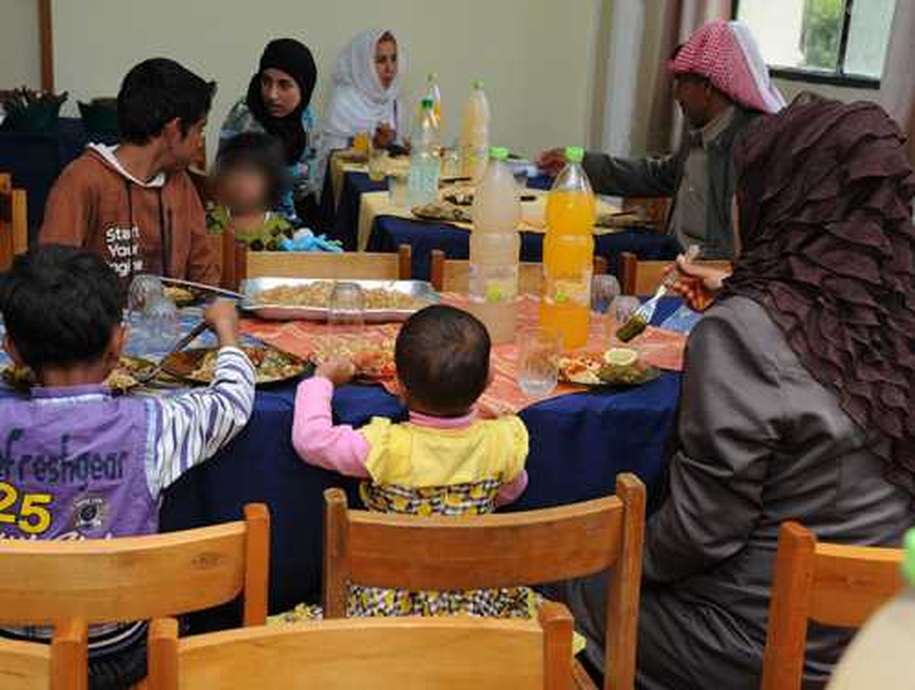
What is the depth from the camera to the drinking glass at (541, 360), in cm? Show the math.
Edge pixels: (541, 330), (534, 399)
Actual size across the view ≈ 11.9 cm
Size in pixels = sqrt((541 - 534)^2 + (399 - 330)^2) = 69 px
Focal length ≈ 1120 px
Depth = focal length * actual size / size in pixels = 1120 * 11.9 / 69 = 193.2 cm
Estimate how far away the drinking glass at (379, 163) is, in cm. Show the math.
Edge pixels: (378, 150), (375, 181)
Actual size across the view ≈ 11.6 cm
Size in pixels = sqrt((378 - 375)^2 + (181 - 150)^2) = 31 px
Depth = focal length * actual size / size in pixels = 1120 * 11.6 / 31 = 419.1 cm
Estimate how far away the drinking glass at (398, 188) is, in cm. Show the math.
Edge pixels: (397, 173), (397, 207)
Actual size across the view ≈ 10.8 cm
Size in pixels = 207 - 173 = 34 px
Depth = focal length * actual size / size in pixels = 1120 * 10.8 / 34 = 355.8 cm
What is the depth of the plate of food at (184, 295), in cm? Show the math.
Edge pixels: (166, 293), (198, 298)
Actual size across the view ≈ 6.6 cm
Size in pixels = sqrt((198 - 166)^2 + (298 - 293)^2) = 32 px
Depth = focal length * actual size / size in pixels = 1120 * 6.6 / 32 = 231.0 cm
